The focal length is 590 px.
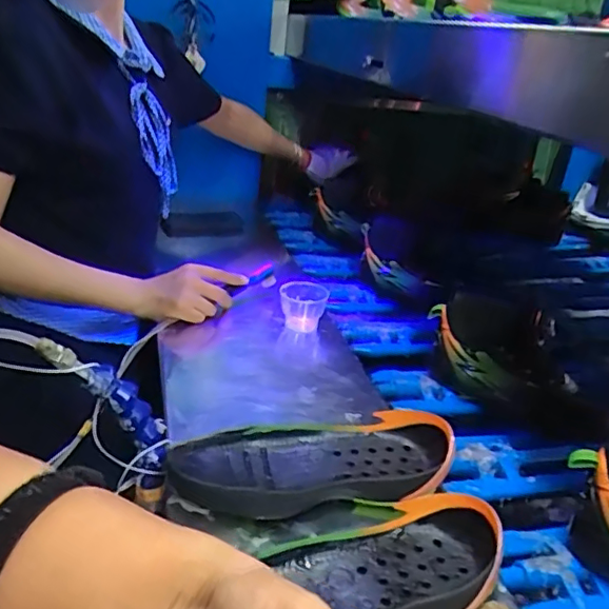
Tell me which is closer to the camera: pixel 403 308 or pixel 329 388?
pixel 329 388

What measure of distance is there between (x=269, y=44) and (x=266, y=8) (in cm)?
6.4

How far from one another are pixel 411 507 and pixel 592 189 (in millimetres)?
1356

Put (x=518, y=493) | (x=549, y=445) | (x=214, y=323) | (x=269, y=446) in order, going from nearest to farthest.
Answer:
(x=269, y=446)
(x=518, y=493)
(x=549, y=445)
(x=214, y=323)

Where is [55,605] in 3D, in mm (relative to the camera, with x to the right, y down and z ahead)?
(-104, 126, 246)

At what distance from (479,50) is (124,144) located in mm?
436

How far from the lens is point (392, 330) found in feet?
2.918

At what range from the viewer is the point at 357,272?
1.113 m

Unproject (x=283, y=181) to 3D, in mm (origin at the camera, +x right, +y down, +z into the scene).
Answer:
(-47, -280, 1342)

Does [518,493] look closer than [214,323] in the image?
Yes

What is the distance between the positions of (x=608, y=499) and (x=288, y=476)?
0.886 ft

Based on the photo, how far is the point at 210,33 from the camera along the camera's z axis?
1.113 m

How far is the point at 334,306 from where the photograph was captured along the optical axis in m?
0.974

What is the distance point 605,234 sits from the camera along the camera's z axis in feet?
4.837

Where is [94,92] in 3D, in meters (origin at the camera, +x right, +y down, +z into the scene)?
(-0.251, -0.254, 0.704)

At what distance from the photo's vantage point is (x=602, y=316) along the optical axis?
1116 millimetres

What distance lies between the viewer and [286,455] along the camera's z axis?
1.745ft

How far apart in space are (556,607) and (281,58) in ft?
3.375

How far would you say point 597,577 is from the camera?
1.680 feet

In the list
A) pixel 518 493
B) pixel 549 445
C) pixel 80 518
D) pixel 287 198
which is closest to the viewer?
pixel 80 518

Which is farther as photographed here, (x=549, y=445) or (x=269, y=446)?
(x=549, y=445)

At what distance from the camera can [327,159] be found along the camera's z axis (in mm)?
1307

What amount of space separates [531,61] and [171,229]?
71.7 cm
